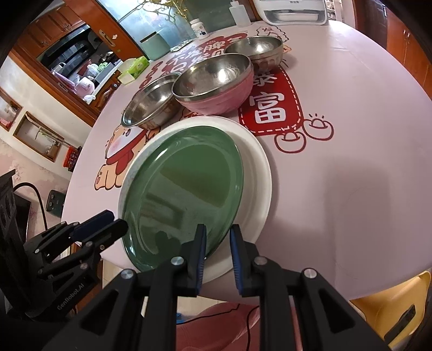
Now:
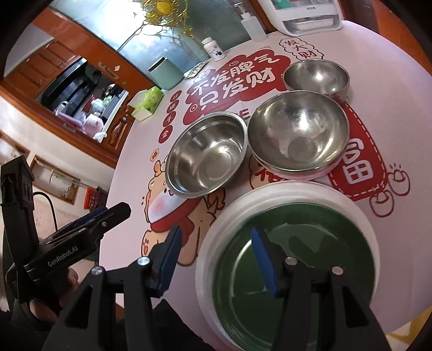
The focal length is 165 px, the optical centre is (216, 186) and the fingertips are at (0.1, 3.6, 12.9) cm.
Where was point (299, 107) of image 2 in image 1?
[220, 64]
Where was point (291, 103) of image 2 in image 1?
[215, 61]
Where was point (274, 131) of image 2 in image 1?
[196, 80]
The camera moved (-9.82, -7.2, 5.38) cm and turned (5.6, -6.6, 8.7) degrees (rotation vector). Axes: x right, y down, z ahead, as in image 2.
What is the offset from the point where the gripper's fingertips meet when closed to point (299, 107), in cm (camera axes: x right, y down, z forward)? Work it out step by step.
Same point in image 1: (220, 64)
Lens distortion: too large to triangulate
Estimated depth ≈ 17.3 cm
Right of the camera ≈ 10.4 cm
Down from the camera ≈ -9.9 cm
Offset = (right, down, depth) − fingertips = (10.4, -9.9, 17.3) − (0.1, 3.6, 12.9) = (10.3, -13.5, 4.4) cm
Between the fingers? no
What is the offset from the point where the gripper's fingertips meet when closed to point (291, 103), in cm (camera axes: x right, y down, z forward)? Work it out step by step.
Same point in image 1: (215, 61)
Lens distortion: too large to triangulate
Estimated depth ≈ 17.7 cm
Right of the camera ≈ 9.6 cm
Down from the camera ≈ -10.6 cm
Offset = (right, down, depth) − fingertips = (9.6, -10.6, 17.7) − (0.1, 3.6, 12.9) = (9.5, -14.2, 4.8) cm
Between the fingers? no
